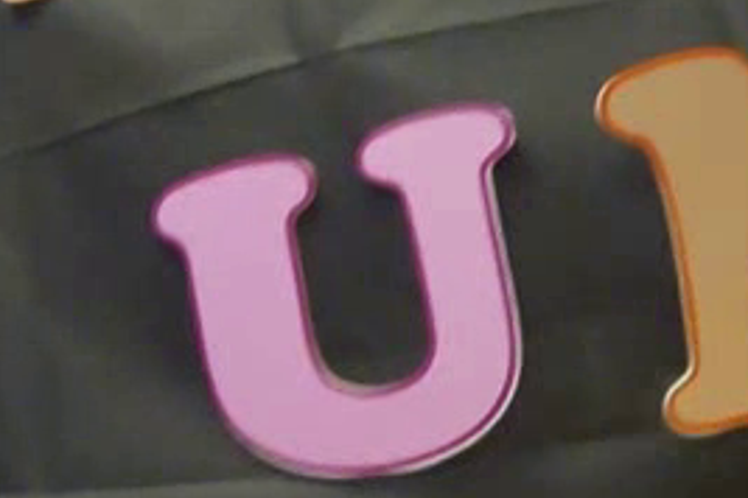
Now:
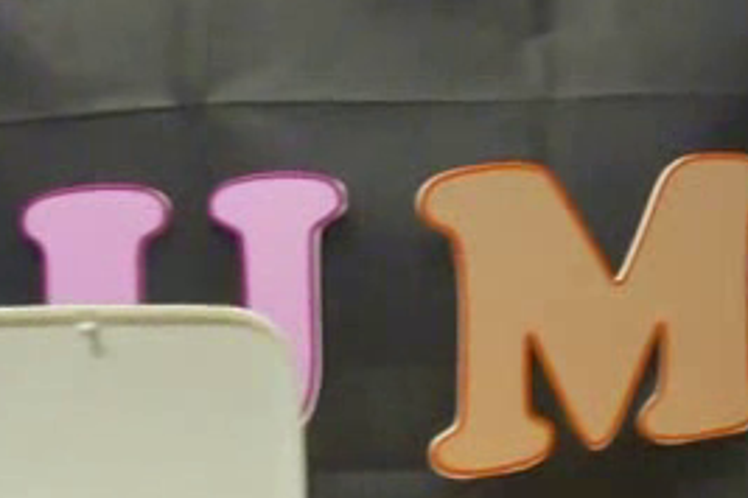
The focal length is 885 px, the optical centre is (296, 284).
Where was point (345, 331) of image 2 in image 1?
[541, 279]
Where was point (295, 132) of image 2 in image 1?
[440, 66]
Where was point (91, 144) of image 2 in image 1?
[217, 121]
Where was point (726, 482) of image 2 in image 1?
out of view
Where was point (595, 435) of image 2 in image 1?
out of view
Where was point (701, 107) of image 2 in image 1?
out of view
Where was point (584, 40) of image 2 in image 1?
out of view
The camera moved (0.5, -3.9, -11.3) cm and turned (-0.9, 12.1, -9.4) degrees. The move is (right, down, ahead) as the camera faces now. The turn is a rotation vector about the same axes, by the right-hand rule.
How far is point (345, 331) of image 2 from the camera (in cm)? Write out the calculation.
Same point in image 1: (541, 279)
Lens distortion: too large to triangulate
Depth by eye ≈ 78.2 cm
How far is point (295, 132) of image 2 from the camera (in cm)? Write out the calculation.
Same point in image 1: (440, 66)
Lens distortion: too large to triangulate
Depth by eye ≈ 80.3 cm
